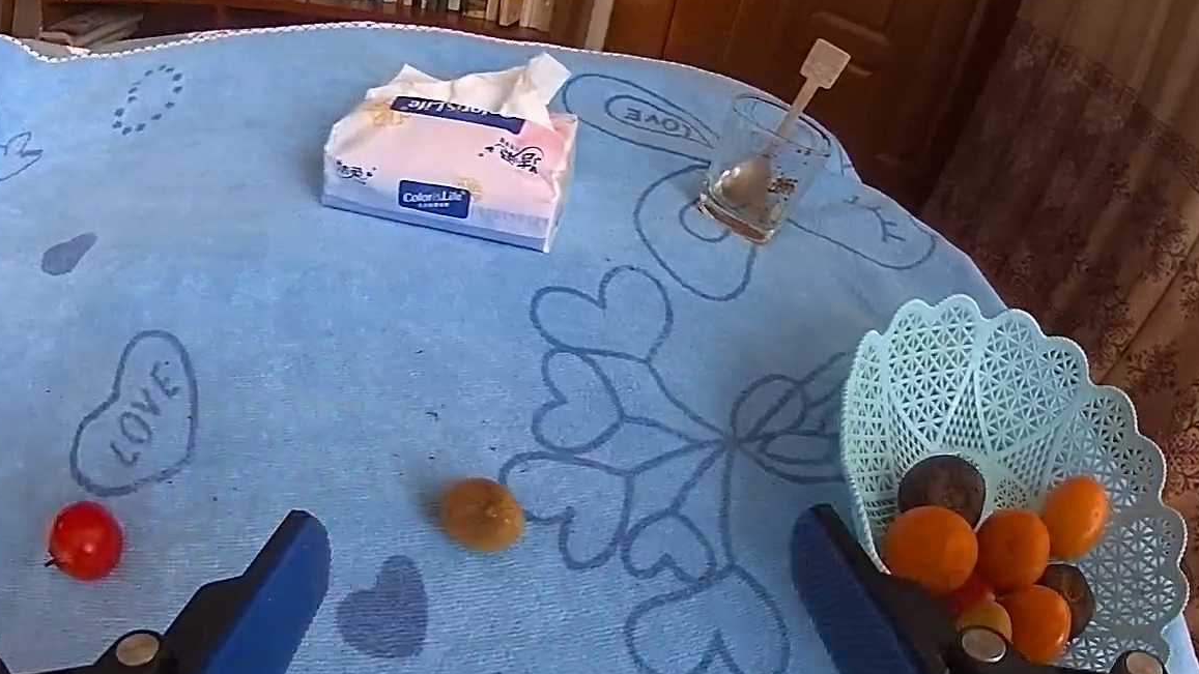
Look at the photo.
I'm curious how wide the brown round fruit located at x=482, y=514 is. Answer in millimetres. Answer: 28 millimetres.
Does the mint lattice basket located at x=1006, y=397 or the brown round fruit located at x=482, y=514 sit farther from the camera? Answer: The mint lattice basket.
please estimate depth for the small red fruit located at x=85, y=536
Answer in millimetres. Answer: 158 millimetres.
